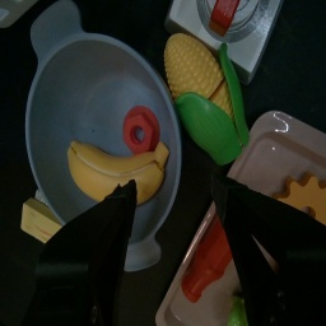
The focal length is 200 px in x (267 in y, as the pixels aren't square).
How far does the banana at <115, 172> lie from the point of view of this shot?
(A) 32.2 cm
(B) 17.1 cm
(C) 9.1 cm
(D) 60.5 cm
B

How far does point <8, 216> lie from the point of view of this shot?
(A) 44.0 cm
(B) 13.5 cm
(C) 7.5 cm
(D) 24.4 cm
D

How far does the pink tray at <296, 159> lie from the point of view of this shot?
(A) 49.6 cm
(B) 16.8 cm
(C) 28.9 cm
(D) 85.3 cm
B

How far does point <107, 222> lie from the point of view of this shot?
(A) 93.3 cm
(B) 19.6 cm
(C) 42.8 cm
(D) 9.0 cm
D

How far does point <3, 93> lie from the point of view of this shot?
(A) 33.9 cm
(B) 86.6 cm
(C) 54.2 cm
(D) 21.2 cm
D

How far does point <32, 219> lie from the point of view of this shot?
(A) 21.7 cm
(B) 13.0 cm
A

